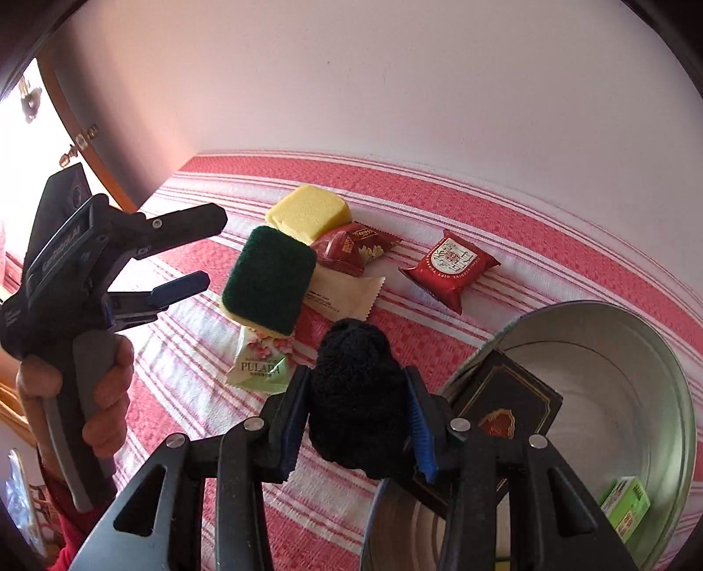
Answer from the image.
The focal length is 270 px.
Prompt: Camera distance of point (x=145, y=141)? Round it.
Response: 43 centimetres, roughly.

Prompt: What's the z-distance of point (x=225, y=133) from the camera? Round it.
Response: Somewhere near 36 centimetres.

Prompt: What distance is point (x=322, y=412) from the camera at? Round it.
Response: Its depth is about 10 centimetres.

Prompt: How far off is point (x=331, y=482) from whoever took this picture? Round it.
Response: 15 centimetres from the camera.

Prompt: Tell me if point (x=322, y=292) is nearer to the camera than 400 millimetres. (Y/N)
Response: Y

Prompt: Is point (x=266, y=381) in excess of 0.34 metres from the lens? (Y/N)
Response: N

